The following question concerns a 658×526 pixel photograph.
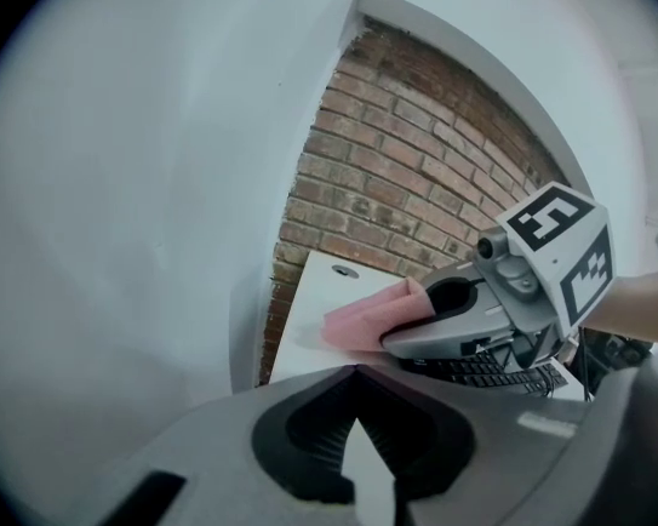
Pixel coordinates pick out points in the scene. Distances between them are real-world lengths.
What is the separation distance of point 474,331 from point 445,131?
1.862ft

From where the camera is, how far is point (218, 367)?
1.211 ft

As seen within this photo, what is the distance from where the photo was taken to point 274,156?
329 mm

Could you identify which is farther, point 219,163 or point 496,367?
point 219,163

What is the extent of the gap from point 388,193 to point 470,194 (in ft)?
0.903

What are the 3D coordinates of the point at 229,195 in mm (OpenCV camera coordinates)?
(-157, -107, 270)

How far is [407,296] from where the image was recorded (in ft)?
0.425

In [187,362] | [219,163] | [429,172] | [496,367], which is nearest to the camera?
[496,367]

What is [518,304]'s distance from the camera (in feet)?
0.282

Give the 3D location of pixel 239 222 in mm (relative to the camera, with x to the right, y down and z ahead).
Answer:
(-151, -69, 295)

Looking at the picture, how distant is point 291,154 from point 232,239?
0.252 meters

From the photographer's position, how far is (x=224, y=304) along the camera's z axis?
332 mm

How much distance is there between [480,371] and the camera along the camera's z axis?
15.3 cm

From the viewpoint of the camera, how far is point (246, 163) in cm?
26.5

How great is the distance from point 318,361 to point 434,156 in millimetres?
561

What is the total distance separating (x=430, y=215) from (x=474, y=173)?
0.206m

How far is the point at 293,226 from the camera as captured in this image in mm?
482

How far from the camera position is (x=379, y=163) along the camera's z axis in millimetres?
434

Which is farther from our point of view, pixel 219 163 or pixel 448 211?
pixel 448 211

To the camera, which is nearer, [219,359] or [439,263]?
[219,359]

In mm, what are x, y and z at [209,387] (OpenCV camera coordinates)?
(-323, 314, 378)

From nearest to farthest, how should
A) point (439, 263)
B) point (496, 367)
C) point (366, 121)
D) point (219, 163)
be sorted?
point (496, 367) → point (219, 163) → point (366, 121) → point (439, 263)

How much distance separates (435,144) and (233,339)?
28.35 inches
